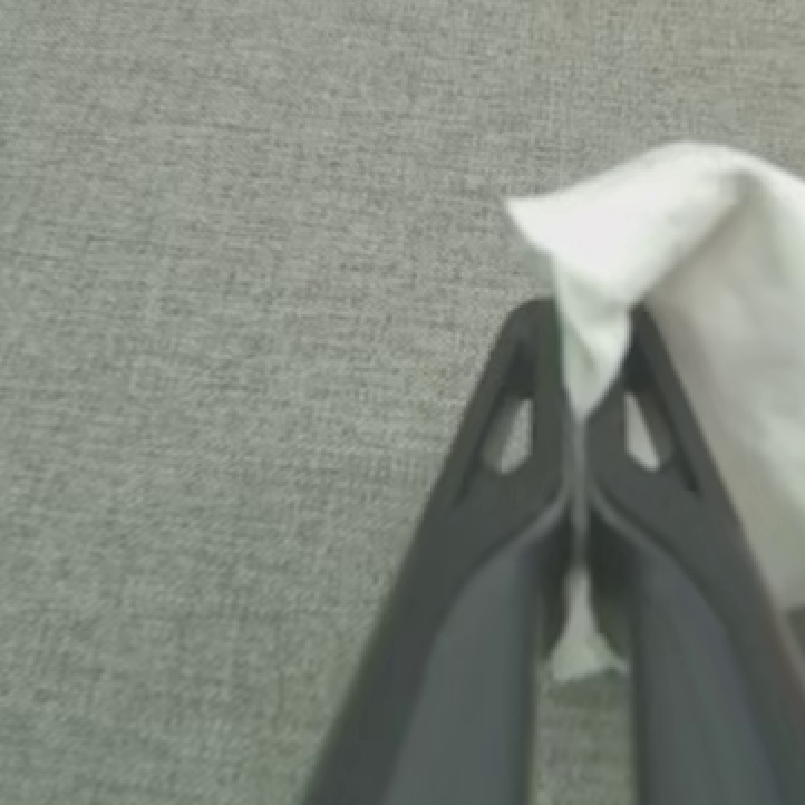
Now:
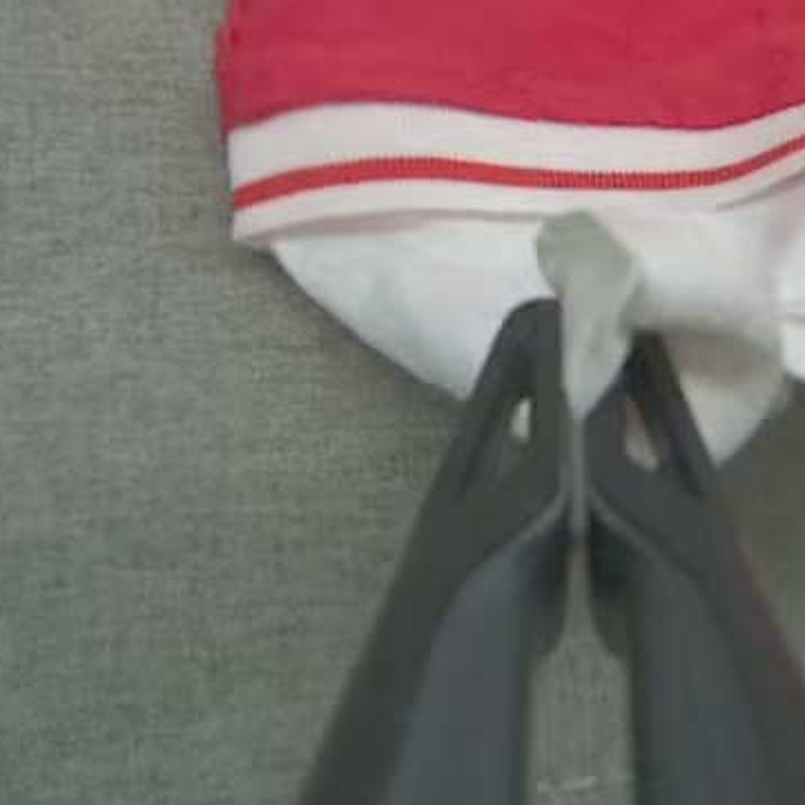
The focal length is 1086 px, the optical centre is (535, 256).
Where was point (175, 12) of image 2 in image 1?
hidden
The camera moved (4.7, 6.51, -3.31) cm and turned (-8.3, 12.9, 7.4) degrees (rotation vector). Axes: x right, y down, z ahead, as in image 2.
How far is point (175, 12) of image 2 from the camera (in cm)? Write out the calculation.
In image 1: hidden, so can't triangulate
Depth by eye ≈ 17.8 cm
